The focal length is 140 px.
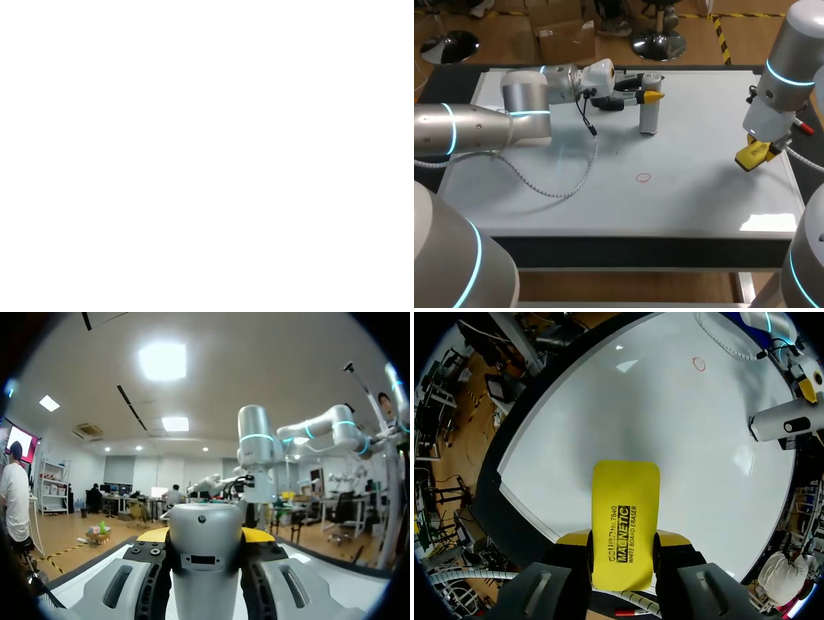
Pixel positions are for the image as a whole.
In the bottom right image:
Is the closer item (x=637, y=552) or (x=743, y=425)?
(x=637, y=552)

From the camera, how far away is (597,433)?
179 millimetres

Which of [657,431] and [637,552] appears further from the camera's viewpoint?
[657,431]

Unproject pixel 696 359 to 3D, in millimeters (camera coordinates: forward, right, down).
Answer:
(183, 142, -200)

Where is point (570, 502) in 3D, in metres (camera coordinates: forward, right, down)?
(0.176, -0.063, 0.048)

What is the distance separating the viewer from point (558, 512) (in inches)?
6.92

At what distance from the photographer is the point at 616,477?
96 millimetres

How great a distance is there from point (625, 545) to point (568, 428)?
0.155m

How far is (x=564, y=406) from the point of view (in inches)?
7.09

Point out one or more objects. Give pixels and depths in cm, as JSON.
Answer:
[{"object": "flat yellow eraser block", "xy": [625, 501], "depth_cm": 9.4}]

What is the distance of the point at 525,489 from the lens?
17.7 centimetres

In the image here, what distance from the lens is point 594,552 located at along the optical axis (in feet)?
0.292

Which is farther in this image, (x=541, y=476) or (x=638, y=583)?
(x=541, y=476)

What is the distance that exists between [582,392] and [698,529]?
0.853 ft

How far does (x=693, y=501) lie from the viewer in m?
0.177

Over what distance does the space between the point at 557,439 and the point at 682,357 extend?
25.0cm

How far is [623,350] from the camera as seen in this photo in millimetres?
183

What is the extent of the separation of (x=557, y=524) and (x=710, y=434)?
255 mm
